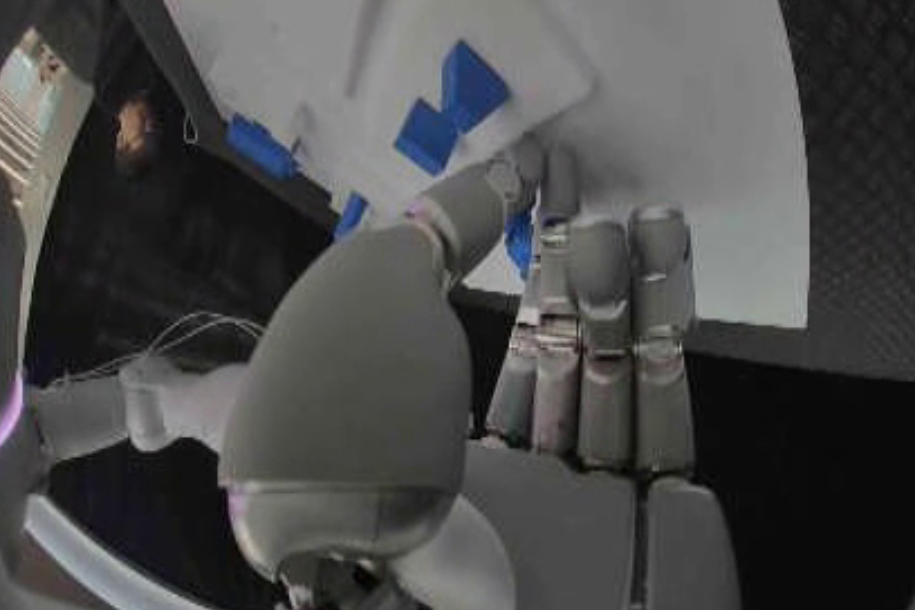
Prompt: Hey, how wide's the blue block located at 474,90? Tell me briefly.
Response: 0.7 inches or so.

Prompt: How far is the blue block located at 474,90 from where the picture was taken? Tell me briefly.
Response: 3.3 inches, roughly.

